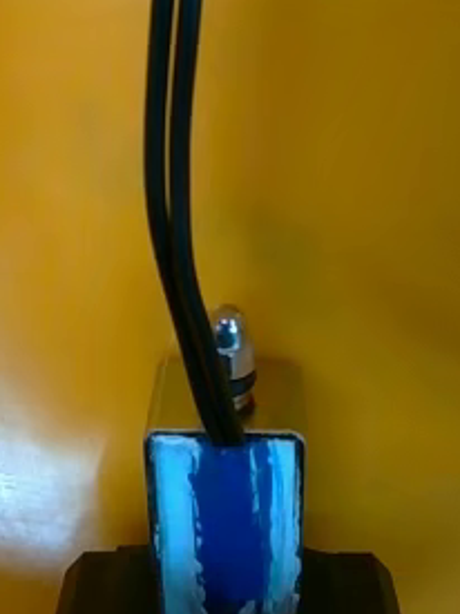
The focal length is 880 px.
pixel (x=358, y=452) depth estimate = 0.10m.
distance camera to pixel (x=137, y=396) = 0.10m.
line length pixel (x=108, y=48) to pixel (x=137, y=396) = 0.04m.
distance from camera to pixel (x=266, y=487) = 0.09m.
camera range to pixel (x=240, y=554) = 0.09m.
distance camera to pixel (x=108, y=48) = 0.08m.
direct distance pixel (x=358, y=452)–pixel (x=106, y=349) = 0.03m.
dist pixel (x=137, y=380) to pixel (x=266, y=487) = 0.02m.
